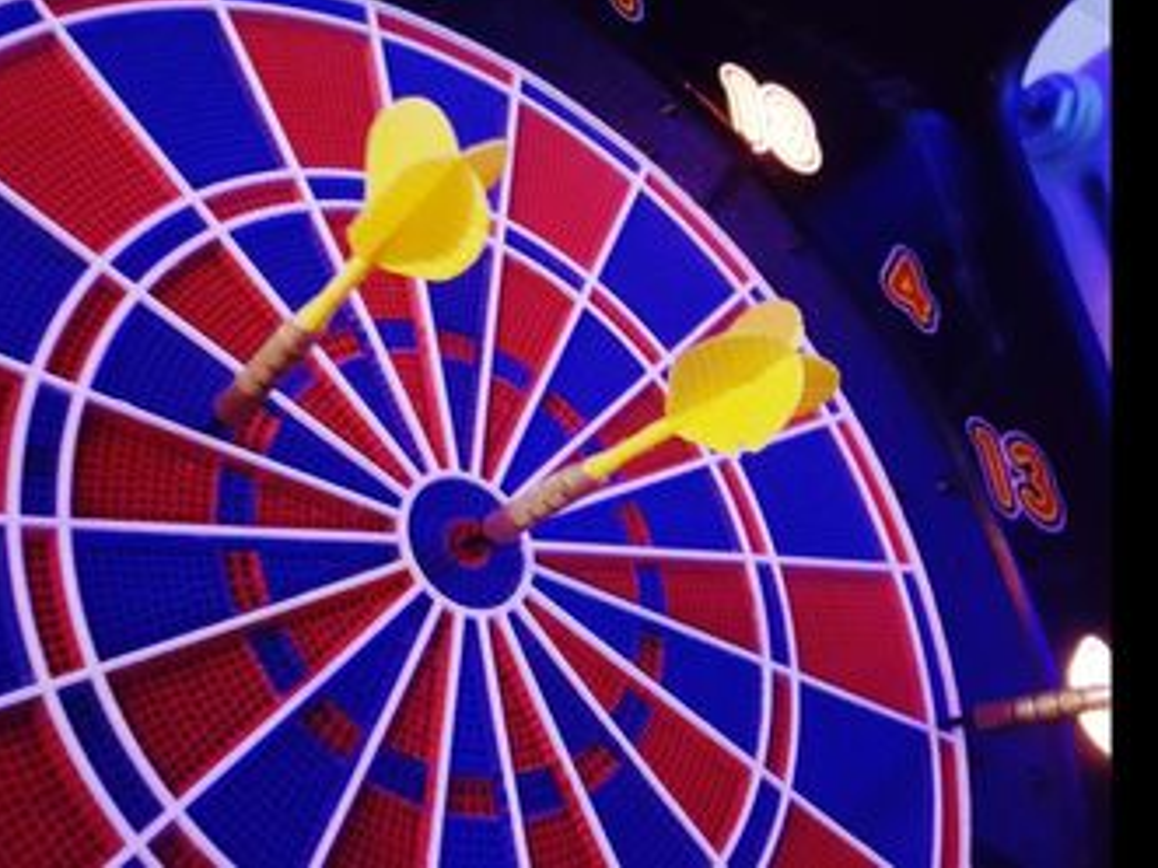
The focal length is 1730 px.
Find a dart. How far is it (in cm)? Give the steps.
Position in the image: (697, 411)
Opposite edges: (467, 540), (820, 358)
Apparent size = √((820 - 467)² + (540 - 358)²) = 397 px
Actual size ≈ 10.0 cm
Distance from the camera = focal length × actual size / apparent size = 1730 × 10.0 / 397 = 43.6 cm
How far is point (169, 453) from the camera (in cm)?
45.4
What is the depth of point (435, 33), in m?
0.574
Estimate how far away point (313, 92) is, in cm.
53.2
